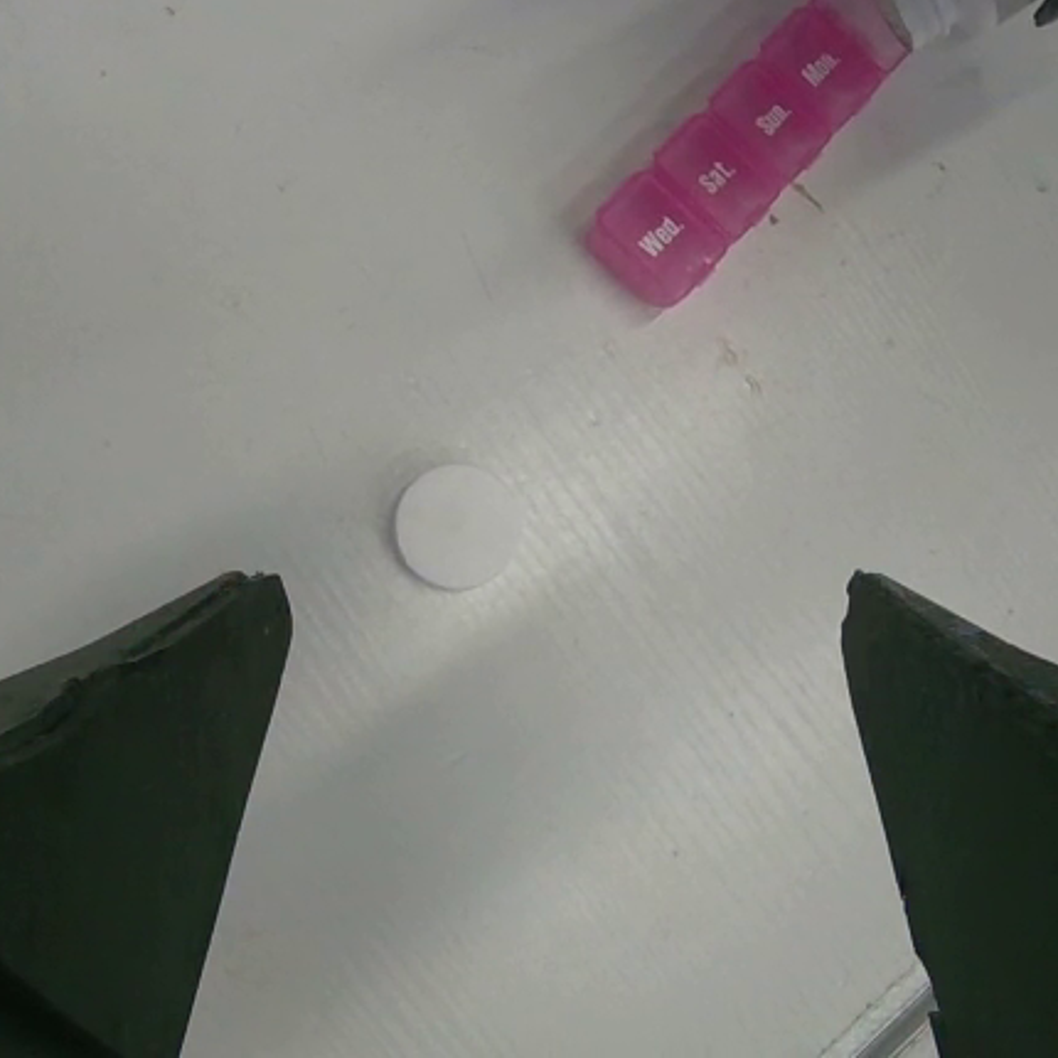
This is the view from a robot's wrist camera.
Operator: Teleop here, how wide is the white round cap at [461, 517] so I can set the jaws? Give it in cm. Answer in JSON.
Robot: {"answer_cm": 3.9}
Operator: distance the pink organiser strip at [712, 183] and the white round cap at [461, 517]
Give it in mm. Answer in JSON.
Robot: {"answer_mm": 135}
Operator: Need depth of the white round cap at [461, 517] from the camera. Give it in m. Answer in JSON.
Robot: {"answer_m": 0.304}
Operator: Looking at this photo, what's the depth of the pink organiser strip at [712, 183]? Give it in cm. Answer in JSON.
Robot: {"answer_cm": 31.2}
